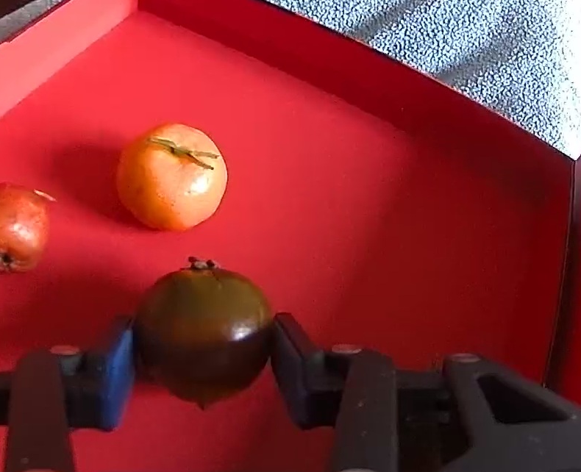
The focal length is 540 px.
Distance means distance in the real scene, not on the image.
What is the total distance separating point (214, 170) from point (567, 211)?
0.149 meters

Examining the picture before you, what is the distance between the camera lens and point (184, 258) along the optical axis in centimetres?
19.2

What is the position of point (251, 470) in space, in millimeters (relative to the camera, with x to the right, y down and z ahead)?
(-10, 73, 158)

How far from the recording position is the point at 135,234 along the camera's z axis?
0.193 m

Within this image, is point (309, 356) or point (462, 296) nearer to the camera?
point (309, 356)

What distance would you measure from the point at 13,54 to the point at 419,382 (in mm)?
207

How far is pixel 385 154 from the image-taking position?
0.242 meters

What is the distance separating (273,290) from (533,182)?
0.456ft

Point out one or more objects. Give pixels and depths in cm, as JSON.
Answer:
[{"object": "dark tomato", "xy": [204, 337], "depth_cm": 12.5}]

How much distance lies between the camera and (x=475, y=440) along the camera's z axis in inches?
2.70

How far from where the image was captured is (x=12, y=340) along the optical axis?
0.527ft

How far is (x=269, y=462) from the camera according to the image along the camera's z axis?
0.527ft

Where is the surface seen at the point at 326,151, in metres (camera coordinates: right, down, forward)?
(0.016, -0.037, 0.237)

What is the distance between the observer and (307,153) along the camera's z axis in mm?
234

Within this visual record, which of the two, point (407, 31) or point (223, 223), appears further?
point (407, 31)

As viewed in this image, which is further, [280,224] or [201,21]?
[201,21]

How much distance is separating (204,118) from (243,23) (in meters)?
0.058

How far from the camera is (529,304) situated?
20.1 cm
